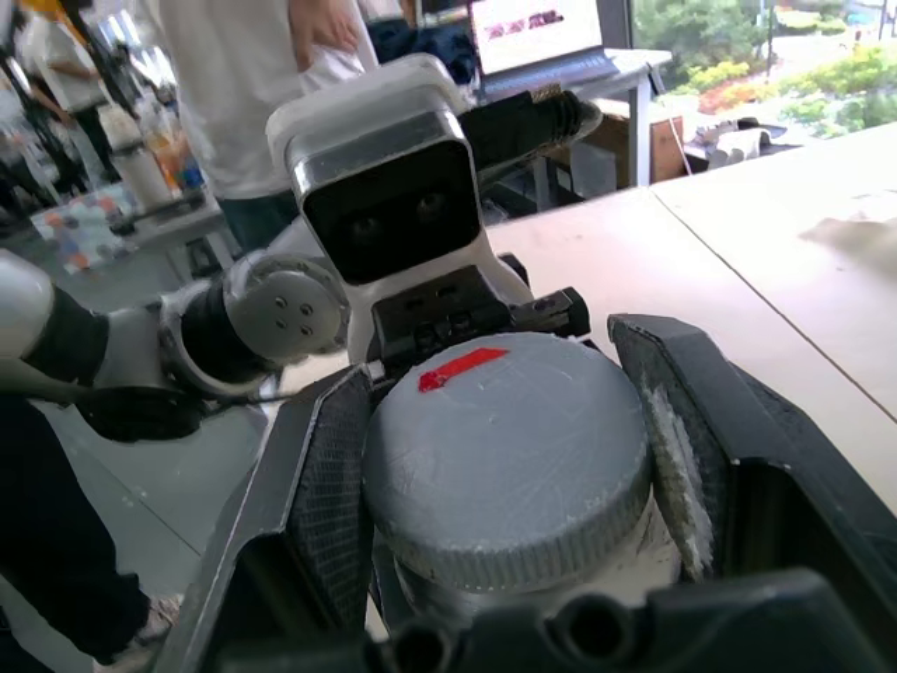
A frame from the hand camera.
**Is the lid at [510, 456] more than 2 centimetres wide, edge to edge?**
Yes.

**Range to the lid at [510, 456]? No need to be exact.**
About 9 centimetres.

